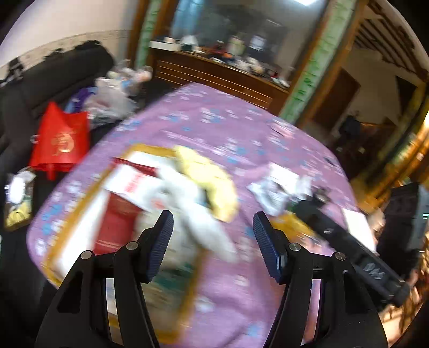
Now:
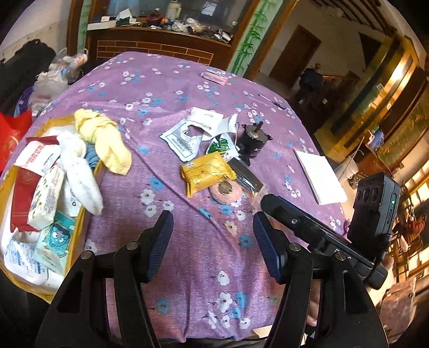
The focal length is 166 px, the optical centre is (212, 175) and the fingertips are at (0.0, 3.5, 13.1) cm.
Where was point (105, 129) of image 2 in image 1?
[223, 181]
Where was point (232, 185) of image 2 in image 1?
[308, 240]
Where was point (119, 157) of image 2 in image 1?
[229, 208]
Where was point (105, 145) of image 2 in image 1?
[223, 197]
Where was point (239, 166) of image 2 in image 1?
[311, 225]
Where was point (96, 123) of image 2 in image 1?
[213, 173]
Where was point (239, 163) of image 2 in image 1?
[311, 222]
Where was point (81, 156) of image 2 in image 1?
[198, 203]
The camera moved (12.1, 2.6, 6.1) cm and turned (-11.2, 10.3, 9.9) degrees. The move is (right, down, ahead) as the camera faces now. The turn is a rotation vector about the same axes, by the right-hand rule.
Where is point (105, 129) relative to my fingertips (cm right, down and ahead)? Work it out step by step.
Match in image 1: (223, 181)
Lens distortion: too large to triangulate
Depth by eye ≈ 19.4 cm
Right of the camera ≈ -15.2 cm
Down from the camera ≈ -6.6 cm
Offset = (right, down, depth) − fingertips = (-15.2, -6.6, 19.4) − (0.0, 3.5, 13.1) = (-15.2, -10.1, 6.3) cm
If I closed now, would that point be between the fingertips? no
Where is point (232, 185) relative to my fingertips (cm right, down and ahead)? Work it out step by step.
Match in image 1: (308, 240)
Lens distortion: too large to triangulate
Depth by eye ≈ 27.5 cm
Right of the camera = (x − centre x) × depth ÷ focal length = (232 − 212) × 27.5 ÷ 166 = 3.3 cm
Down from the camera = (y − centre y) × depth ÷ focal length = (185 − 175) × 27.5 ÷ 166 = 1.7 cm
Offset = (right, down, depth) − fingertips = (3.3, 1.7, 27.5) − (0.0, 3.5, 13.1) = (3.3, -1.8, 14.4) cm
If I closed now, would that point be between the fingertips? no
